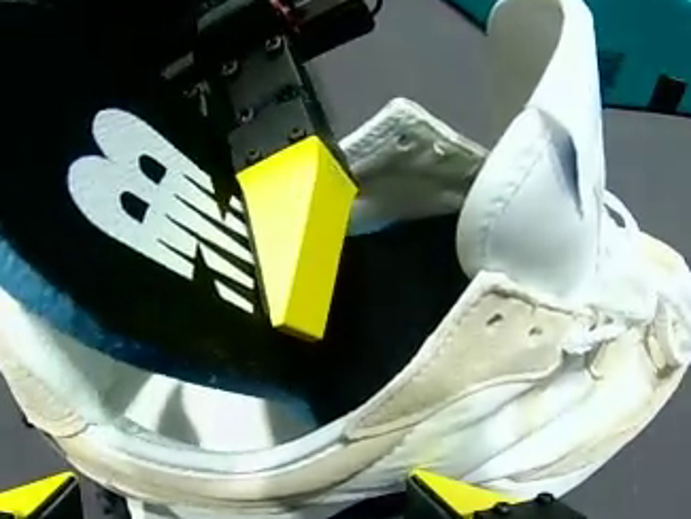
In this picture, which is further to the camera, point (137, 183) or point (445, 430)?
point (445, 430)

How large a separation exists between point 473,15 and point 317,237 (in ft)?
1.640

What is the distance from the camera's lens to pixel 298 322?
0.293 feet

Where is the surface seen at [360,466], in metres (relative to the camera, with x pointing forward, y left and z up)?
(0.098, -0.005, -0.048)

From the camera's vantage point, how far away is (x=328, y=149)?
0.098 m

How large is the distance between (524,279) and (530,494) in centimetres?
10.9

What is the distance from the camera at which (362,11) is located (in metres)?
0.135

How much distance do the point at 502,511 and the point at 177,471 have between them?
0.073 m

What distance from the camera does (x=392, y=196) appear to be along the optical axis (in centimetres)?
14.1

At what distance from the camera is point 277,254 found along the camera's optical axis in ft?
0.292

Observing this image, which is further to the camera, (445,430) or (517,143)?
(445,430)

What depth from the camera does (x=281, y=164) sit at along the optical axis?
95 millimetres

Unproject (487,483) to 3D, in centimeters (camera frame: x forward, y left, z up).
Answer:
(14.0, -5.4, -7.5)

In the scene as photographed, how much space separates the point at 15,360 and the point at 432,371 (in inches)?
3.49

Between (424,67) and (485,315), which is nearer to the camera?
(485,315)

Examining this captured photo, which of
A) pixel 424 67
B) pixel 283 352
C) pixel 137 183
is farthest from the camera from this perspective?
pixel 424 67

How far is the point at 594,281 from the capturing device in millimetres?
107

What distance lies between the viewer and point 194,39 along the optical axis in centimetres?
11.8

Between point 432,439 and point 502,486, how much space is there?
0.067m

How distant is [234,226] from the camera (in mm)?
89

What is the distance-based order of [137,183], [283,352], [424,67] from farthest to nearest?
[424,67] → [283,352] → [137,183]

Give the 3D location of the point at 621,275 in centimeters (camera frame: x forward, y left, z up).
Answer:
(12.1, -8.7, -0.2)

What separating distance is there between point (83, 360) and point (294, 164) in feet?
0.215
